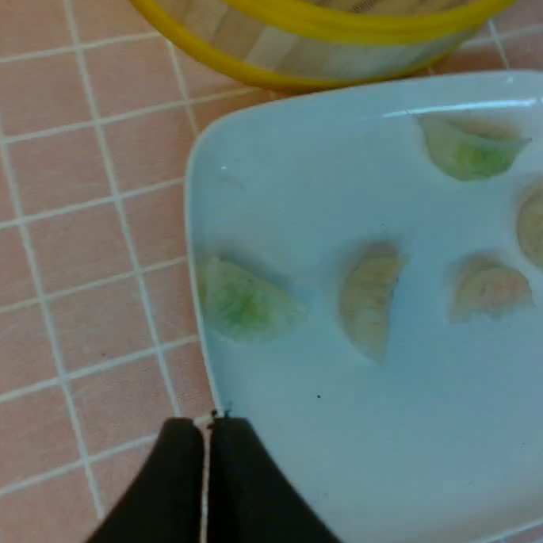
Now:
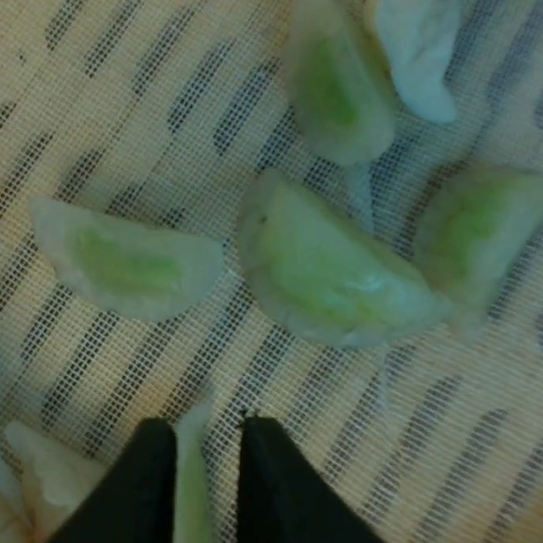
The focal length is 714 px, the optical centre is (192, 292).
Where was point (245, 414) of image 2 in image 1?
on the gripper
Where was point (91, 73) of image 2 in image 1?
out of view
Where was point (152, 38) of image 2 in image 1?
out of view
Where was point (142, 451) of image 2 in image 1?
on the gripper
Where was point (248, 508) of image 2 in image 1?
on the gripper
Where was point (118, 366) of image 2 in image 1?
out of view
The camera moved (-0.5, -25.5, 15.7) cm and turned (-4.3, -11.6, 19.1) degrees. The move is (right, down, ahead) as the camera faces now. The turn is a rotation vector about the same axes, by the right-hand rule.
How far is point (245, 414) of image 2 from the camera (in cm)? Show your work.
In image 1: it moves with the camera, so can't triangulate
Estimated depth: about 16.7 cm
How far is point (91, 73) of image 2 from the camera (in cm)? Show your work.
In image 1: out of view, so can't triangulate
Estimated depth: about 17.6 cm
